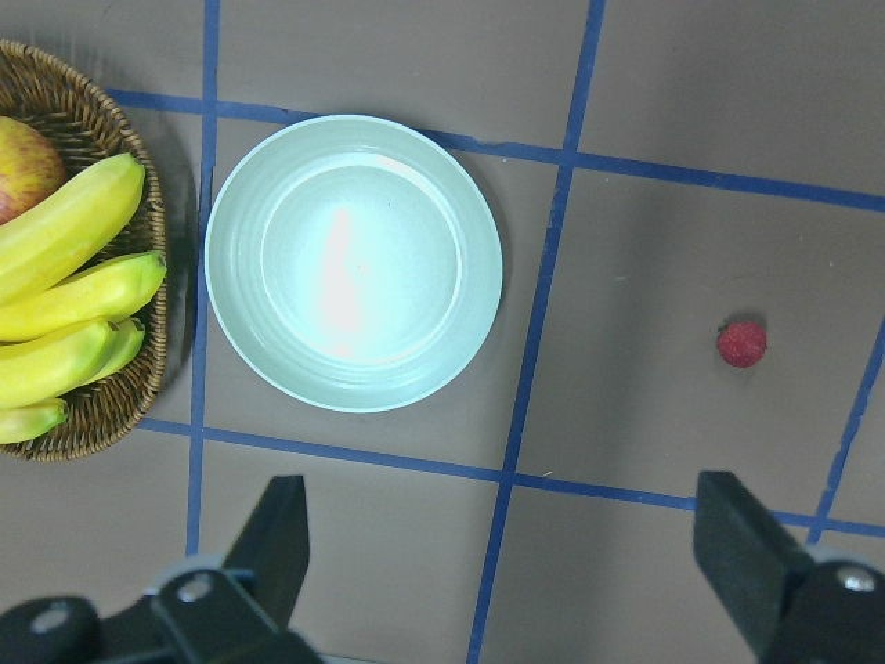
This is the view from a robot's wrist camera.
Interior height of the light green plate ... 0.019 metres
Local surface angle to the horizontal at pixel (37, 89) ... 38°
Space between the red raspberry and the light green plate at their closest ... 0.151 metres
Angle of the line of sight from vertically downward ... 17°
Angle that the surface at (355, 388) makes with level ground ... 30°
